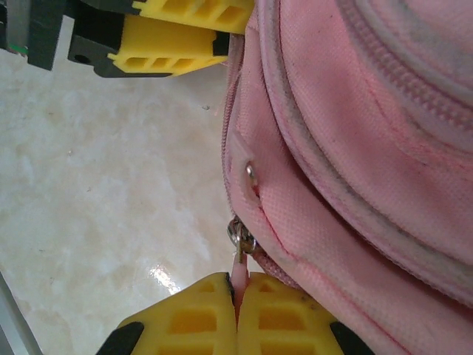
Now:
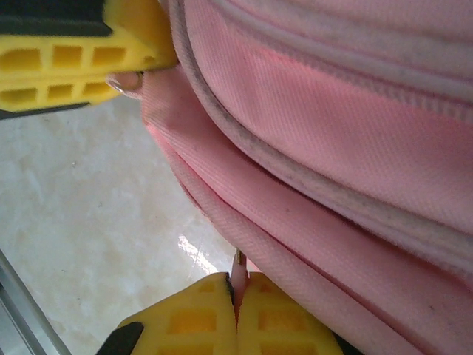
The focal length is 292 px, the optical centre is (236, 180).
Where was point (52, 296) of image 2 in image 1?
[23, 275]
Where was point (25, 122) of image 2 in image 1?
[30, 113]
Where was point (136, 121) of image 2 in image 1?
[135, 119]
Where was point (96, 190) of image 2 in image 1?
[87, 176]
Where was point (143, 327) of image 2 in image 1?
on the gripper
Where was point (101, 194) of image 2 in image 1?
[92, 180]
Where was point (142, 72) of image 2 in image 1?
moved
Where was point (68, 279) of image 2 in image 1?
[44, 259]
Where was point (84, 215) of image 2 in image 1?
[72, 198]
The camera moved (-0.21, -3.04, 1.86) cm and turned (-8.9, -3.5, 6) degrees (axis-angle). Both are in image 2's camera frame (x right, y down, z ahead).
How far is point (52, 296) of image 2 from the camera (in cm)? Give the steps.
In image 1: (23, 275)
Lens distortion: small
Corrected for the turn = (23, 275) rotated by (8.9, 3.5, -6) degrees = (65, 243)
Shift in y = 243 − 296 = -53 px
Pixels from centre = 243 − 180 = 63 px
Depth = (focal length × move down − pixels from centre × move ahead) / shift = (292 × (-3.04) − 63 × 1.86) / (-53) = (-887.68 − 117.18) / (-53) = -1004.86 / (-53) = 19.0 cm
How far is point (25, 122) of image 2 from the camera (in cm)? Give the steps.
In image 1: (30, 113)
Lens distortion: small
Corrected for the turn = (30, 113) rotated by (8.9, 3.5, -6) degrees = (40, 89)
Shift in y = 89 − 122 = -33 px
Pixels from centre = 89 − 180 = -91 px
Depth = (focal length × move down − pixels from centre × move ahead) / shift = (292 × (-3.04) − (-91) × 1.86) / (-33) = (-887.68 − (-169.26)) / (-33) = -718.42 / (-33) = 21.8 cm
